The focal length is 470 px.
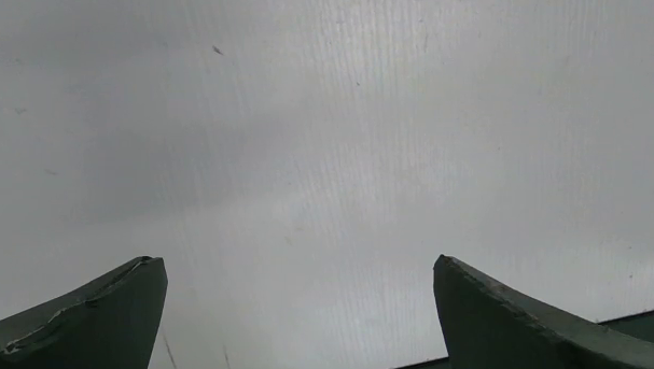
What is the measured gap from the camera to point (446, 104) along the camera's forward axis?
1.046 ft

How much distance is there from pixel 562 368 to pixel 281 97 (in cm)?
25.0

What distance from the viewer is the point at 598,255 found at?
1.261ft

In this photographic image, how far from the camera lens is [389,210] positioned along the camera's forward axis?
0.341 metres

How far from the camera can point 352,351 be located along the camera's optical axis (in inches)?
15.11

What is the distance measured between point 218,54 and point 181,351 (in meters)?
0.230

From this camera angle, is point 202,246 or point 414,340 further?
point 414,340

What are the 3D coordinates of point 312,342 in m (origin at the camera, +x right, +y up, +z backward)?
(-0.011, -0.129, -0.375)

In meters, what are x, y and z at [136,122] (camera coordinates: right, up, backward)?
(-0.121, 0.040, -0.291)

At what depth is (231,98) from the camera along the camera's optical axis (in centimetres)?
29.5

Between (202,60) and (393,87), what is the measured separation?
0.123 m

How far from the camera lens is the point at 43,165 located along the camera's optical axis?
0.291m

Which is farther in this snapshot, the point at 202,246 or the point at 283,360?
the point at 283,360

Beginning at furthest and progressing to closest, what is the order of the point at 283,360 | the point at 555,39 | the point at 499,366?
the point at 283,360, the point at 555,39, the point at 499,366

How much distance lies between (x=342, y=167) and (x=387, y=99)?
54 millimetres

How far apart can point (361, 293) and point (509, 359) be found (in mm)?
273

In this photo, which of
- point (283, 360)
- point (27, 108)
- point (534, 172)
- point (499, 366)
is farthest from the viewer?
point (283, 360)

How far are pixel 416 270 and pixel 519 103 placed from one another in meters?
0.142

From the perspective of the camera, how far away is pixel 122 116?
28.9 cm

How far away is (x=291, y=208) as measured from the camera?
0.329m

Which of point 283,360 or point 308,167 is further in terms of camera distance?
point 283,360

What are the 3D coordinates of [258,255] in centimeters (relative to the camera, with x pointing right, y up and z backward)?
(-5.0, -5.2, -33.8)

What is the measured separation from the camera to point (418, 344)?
39.1 cm
